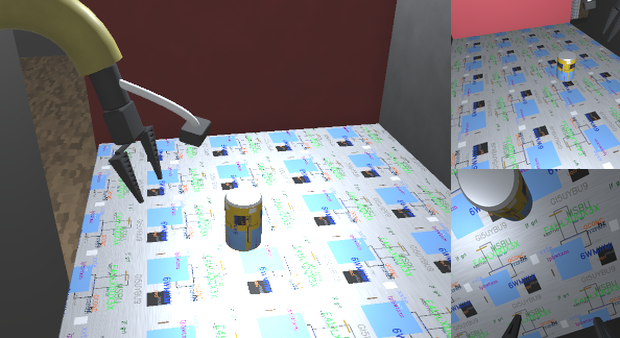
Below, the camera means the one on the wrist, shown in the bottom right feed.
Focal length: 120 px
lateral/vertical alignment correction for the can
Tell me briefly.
Adjust 7.3 cm to the left and 12.3 cm up.
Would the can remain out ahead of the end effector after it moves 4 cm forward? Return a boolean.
true
